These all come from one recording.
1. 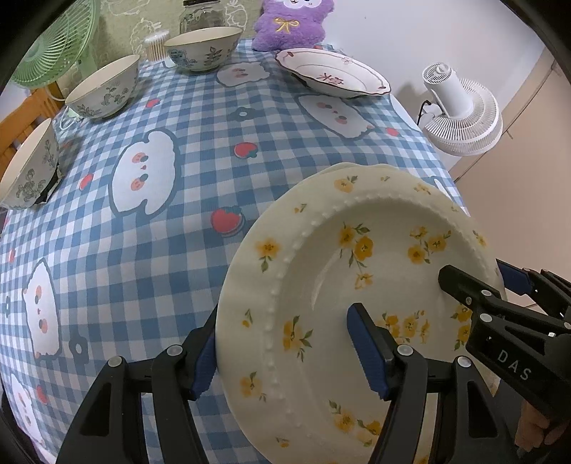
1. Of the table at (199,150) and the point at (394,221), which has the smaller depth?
point at (394,221)
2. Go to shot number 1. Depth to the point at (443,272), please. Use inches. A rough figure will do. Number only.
5
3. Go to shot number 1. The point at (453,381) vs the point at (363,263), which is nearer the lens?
point at (453,381)
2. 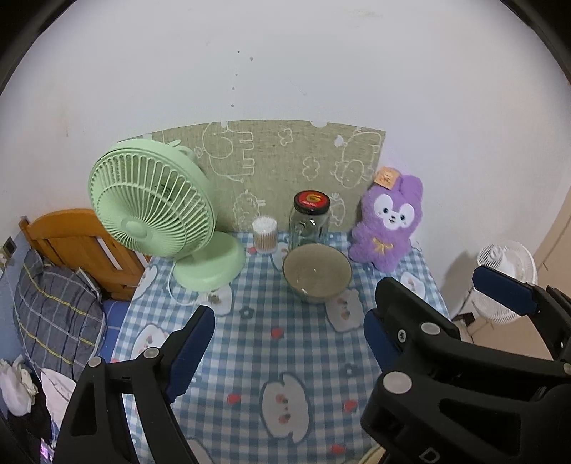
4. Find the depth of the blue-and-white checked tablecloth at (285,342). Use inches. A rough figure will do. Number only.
14
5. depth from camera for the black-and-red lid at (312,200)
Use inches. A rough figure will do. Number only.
16
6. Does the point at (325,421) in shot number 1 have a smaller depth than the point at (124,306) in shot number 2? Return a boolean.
True
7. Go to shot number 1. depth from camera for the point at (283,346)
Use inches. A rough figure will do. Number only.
4
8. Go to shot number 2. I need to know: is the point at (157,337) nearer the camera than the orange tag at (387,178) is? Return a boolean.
True
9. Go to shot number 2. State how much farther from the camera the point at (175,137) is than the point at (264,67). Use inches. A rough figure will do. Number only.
3
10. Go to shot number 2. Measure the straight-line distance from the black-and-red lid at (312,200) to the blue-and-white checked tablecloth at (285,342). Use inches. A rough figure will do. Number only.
10
